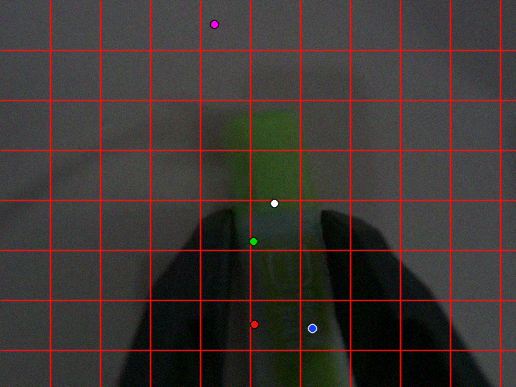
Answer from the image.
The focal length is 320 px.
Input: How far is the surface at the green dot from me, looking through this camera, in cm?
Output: 9.0 cm
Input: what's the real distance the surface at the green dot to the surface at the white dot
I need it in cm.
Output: 1.3 cm
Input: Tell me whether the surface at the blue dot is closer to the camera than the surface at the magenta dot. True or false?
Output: True
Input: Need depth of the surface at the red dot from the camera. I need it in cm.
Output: 8.8 cm
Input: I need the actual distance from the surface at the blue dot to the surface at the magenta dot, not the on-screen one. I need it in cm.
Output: 10.8 cm
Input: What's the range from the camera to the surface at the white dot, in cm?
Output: 9.1 cm
